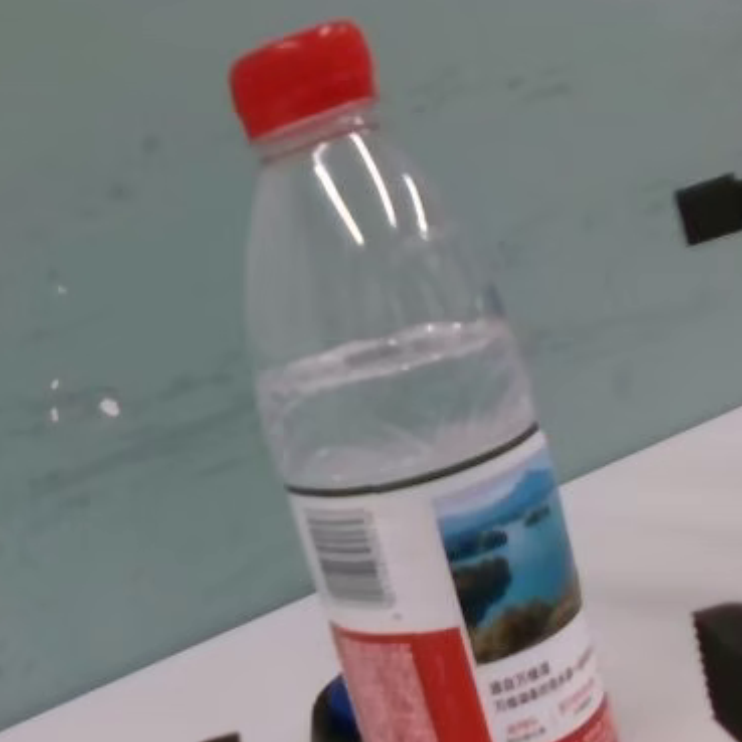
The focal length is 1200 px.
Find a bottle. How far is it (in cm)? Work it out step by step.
Location: (409, 447)
Edges: (280, 470), (530, 393)
Size in pixels = √((530 − 280)² + (470 − 393)²) = 262 px
Physical size ≈ 6.1 cm
Distance from the camera = focal length × physical size ÷ size in pixels = 1200 × 6.1 ÷ 262 = 27.9 cm
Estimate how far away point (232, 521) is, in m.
0.594
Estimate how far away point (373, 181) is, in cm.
27.8
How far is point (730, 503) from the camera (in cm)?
57.0
